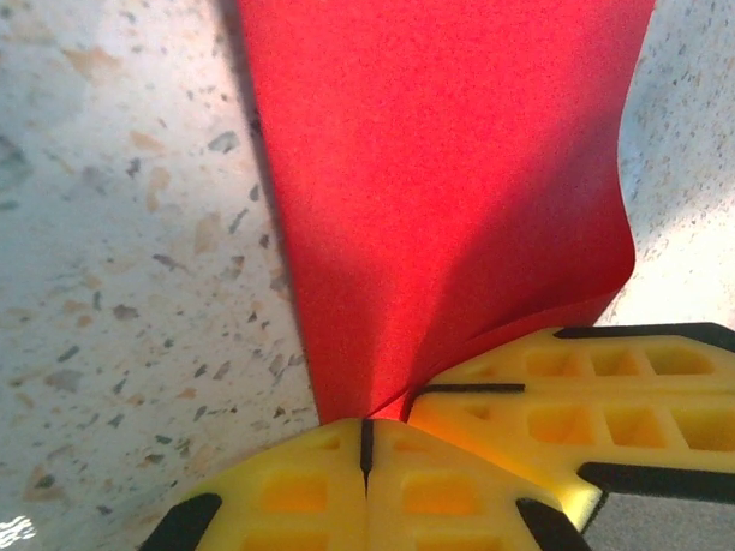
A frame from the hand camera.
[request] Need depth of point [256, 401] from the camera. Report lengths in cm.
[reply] 7.4 cm.
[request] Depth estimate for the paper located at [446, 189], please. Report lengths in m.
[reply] 0.082 m.
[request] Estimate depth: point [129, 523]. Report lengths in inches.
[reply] 2.6 in.
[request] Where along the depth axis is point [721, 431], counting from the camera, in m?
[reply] 0.080 m.
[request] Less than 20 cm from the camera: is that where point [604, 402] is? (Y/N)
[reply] Y.
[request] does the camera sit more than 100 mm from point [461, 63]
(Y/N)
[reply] N.
